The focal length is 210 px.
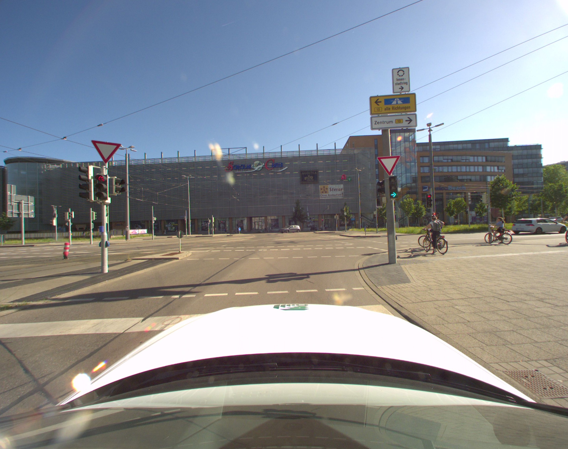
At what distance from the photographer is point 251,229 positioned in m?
65.9

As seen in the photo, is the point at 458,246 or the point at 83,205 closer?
the point at 458,246

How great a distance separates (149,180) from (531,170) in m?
126

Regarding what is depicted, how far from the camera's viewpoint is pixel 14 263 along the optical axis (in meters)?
9.92

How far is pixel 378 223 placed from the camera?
6288 centimetres

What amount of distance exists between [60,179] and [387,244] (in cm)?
9477

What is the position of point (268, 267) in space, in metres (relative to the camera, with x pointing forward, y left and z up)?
(7.79, 0.71, -1.59)

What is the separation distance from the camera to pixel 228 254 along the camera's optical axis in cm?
1105

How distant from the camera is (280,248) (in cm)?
1352

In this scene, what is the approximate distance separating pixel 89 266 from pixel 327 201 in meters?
57.7

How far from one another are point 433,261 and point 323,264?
389 cm

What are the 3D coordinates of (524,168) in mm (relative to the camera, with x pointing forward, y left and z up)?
(72979, -81301, 18401)

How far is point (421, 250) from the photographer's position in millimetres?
10927

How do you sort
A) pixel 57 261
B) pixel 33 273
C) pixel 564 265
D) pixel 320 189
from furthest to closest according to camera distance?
1. pixel 320 189
2. pixel 57 261
3. pixel 33 273
4. pixel 564 265

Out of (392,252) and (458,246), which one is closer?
(392,252)

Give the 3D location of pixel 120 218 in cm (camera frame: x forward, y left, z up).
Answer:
(6538, 5151, 130)

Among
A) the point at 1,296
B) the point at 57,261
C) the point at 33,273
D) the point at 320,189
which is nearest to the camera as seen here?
the point at 1,296

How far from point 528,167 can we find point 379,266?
343 feet

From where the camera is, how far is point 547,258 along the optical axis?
7.17m

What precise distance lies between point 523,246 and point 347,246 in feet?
27.2

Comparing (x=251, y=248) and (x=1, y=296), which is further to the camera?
(x=251, y=248)

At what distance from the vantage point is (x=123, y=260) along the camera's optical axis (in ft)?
32.0

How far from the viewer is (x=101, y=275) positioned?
21.9 ft
